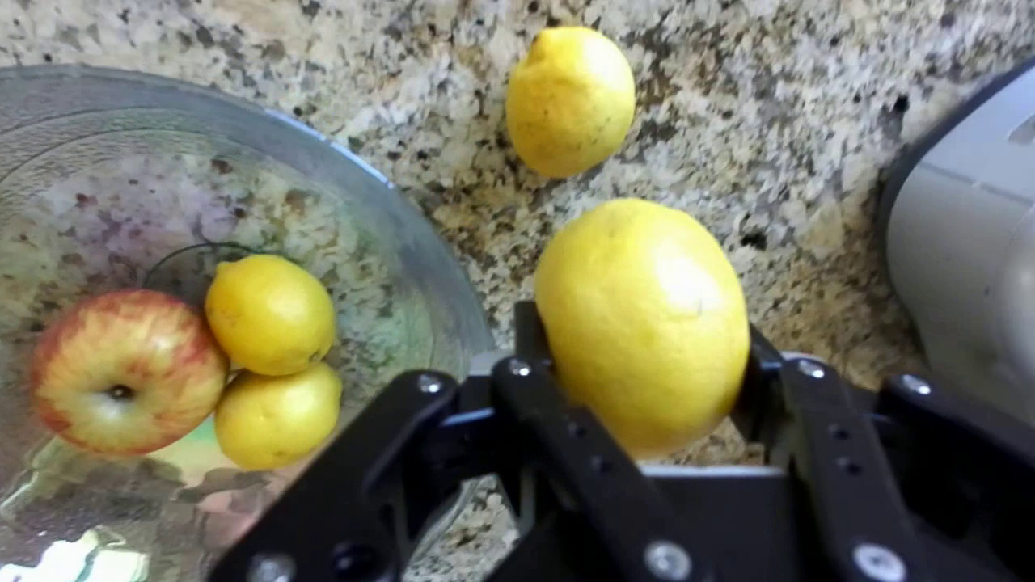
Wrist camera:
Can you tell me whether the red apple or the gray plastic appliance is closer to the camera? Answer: the red apple
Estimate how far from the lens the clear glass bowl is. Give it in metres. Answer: 0.299m
